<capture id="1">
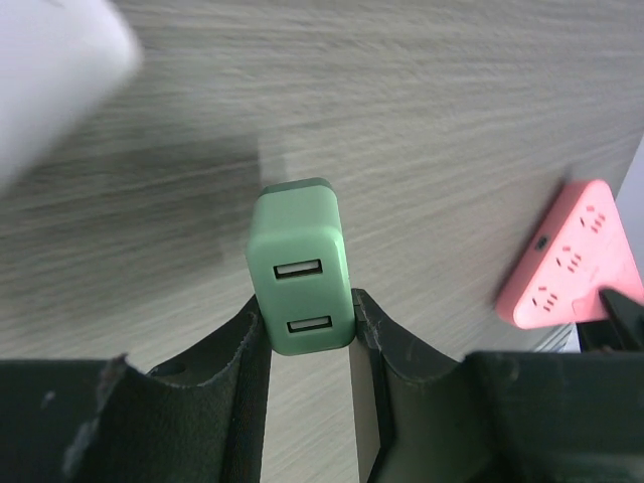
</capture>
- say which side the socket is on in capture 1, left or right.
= right
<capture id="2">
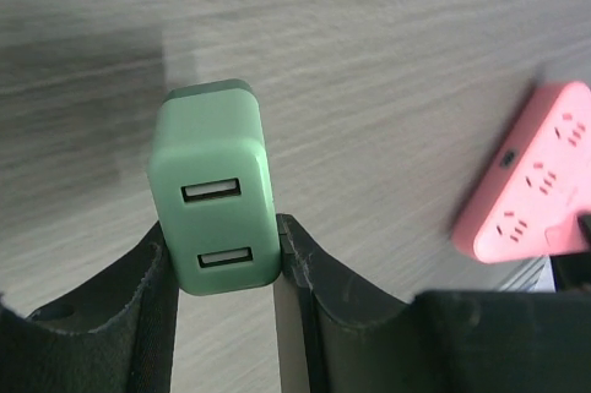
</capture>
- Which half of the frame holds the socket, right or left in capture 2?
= right
